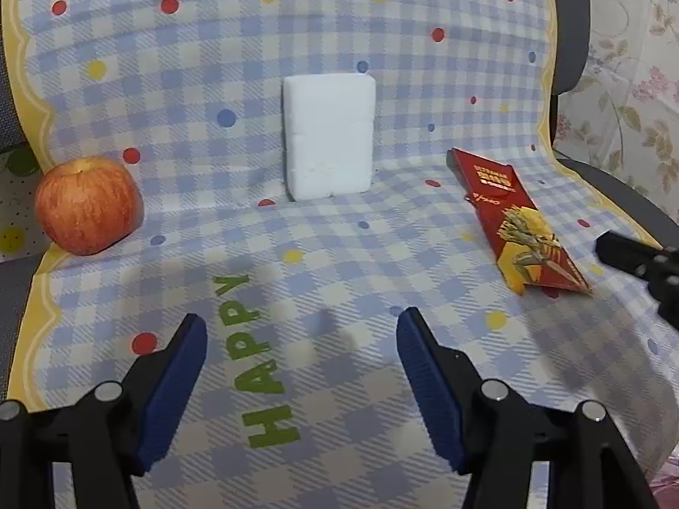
The answer for where the red snack packet is vertically in the image relative to the white foam block at (329, 111) is down.
In the photo, the red snack packet appears, relative to the white foam block at (329, 111), more to the right.
